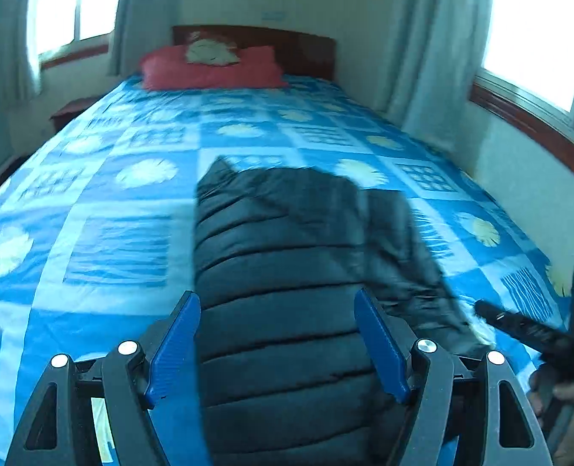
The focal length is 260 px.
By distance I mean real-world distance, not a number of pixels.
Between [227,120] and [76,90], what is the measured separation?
1529 millimetres

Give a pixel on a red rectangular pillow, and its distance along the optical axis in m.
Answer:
(211, 70), 1.142 m

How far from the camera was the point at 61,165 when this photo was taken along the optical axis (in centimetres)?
45.1

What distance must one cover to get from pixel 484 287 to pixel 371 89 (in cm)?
118.7

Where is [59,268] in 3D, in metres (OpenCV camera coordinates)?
(-0.323, 0.054, 0.261)

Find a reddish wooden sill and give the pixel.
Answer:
(75,55)

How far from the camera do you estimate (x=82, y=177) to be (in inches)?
16.81

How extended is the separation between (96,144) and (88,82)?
1.336m

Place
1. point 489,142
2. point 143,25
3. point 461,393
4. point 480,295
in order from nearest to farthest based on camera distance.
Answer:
point 461,393
point 480,295
point 489,142
point 143,25

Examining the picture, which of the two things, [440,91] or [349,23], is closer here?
[440,91]

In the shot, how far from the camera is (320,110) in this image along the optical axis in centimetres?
101.0

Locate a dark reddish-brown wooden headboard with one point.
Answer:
[300,49]

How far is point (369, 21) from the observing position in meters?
1.066

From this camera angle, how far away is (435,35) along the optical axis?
0.560 meters

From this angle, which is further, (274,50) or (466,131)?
(274,50)

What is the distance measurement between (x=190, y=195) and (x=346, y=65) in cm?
154.1

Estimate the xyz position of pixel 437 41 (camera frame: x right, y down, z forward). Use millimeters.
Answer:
(501, -620, 568)

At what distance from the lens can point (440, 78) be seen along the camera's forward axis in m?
0.628

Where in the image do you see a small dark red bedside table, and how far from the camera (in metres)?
(70, 111), 1.042 metres

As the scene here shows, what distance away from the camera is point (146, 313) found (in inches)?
10.16

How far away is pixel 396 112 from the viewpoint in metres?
0.906

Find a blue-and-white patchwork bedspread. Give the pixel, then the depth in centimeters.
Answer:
[113, 207], 37.8 centimeters
